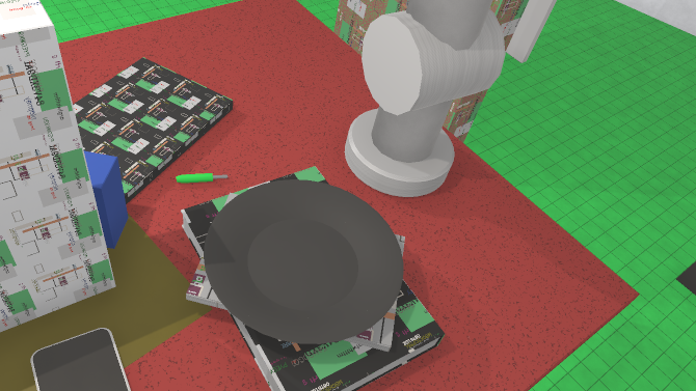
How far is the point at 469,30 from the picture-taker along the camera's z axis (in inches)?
22.36

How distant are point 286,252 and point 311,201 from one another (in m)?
0.070

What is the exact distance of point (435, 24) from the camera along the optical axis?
0.561m

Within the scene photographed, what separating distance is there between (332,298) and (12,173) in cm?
29.3

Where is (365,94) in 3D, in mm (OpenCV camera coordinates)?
(24, -148, 829)

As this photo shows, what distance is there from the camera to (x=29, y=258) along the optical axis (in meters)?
0.450

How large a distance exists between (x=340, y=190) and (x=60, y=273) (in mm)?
289

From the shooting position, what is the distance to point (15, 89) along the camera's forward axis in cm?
34.4

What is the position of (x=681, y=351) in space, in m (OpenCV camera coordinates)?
(0.884, 0.414, 1.534)

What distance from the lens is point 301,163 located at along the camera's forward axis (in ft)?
2.328

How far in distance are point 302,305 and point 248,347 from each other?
0.067 m

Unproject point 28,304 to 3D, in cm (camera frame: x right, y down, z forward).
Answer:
(-28.9, 9.9, 48.7)

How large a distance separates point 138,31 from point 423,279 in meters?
0.567

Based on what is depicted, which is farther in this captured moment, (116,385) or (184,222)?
(184,222)

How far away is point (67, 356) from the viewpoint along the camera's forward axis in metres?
0.481

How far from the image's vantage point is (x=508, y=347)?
58.4cm

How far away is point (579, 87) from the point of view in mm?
2321

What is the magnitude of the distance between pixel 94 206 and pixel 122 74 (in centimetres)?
34.7

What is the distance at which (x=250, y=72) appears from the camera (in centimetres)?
81.7
